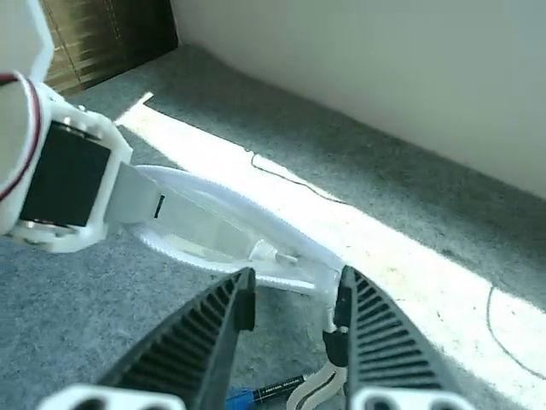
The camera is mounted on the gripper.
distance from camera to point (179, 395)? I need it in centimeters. 7.8 centimeters
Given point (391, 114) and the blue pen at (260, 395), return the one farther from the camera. Point (391, 114)
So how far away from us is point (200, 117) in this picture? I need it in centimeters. 57.0 centimeters
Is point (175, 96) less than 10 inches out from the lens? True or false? False
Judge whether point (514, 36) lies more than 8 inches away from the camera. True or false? True
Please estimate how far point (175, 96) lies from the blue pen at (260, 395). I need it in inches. 18.5 inches
